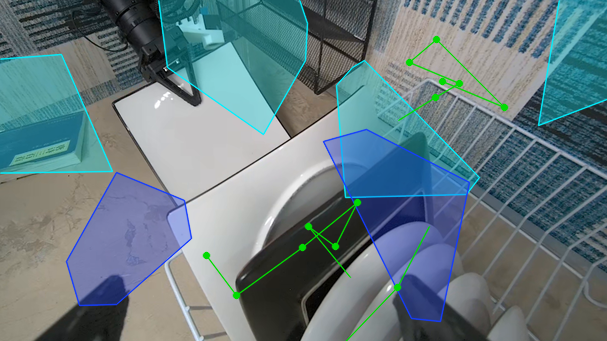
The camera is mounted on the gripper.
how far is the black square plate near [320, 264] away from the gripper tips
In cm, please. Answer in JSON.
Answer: {"estimate_cm": 10.9}
